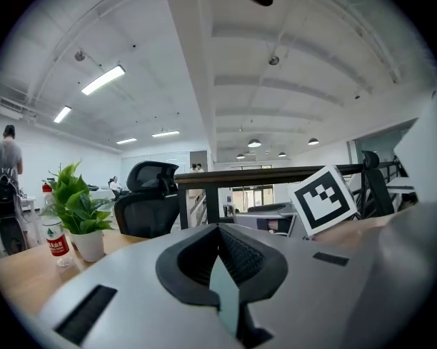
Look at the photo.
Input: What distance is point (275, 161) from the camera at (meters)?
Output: 7.54 meters.
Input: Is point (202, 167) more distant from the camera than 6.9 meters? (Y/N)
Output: N.
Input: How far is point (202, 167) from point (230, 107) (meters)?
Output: 3.13 meters.
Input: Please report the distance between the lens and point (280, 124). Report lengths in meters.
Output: 5.09 meters.
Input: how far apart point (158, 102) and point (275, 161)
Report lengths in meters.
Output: 8.01 meters.
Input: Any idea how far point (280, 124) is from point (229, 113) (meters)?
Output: 2.97 meters.
